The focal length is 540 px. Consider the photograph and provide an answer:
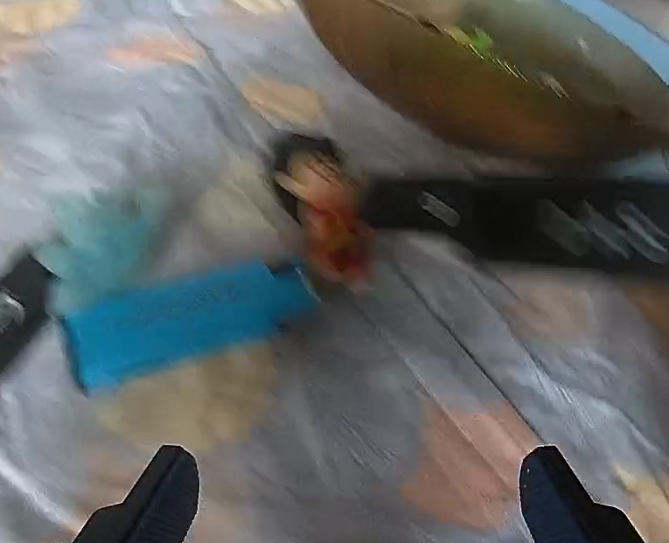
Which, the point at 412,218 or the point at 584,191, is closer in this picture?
the point at 584,191

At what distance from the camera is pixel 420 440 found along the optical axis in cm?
15.6

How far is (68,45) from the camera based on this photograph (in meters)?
0.258

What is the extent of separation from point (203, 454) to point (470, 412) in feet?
0.282

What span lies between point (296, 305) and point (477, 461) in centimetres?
7.5

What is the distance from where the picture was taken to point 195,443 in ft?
0.456

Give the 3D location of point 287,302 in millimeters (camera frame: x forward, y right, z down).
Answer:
(167, -15, 9)

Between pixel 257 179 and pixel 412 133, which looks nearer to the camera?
pixel 257 179

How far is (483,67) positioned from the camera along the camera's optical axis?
0.650 ft

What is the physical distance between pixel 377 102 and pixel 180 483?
248mm

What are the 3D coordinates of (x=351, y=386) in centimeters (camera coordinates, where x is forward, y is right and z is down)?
(16.4, 0.5, 3.5)

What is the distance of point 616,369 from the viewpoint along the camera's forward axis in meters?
0.200

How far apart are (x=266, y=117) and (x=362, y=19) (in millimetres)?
69

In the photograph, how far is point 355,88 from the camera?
0.986 feet

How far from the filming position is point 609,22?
1.490ft

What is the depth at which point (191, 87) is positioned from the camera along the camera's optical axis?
25.5 cm

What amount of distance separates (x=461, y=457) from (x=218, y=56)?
248mm

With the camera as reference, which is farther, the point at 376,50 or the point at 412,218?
the point at 376,50

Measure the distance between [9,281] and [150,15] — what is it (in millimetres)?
223

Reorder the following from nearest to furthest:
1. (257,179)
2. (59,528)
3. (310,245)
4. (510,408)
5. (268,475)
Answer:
1. (59,528)
2. (268,475)
3. (510,408)
4. (310,245)
5. (257,179)

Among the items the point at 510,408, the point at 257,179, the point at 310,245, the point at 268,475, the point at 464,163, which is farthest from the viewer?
the point at 464,163

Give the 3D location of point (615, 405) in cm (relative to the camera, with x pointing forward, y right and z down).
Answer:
(18.6, 11.0, 5.1)

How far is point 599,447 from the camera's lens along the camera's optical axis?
0.170m
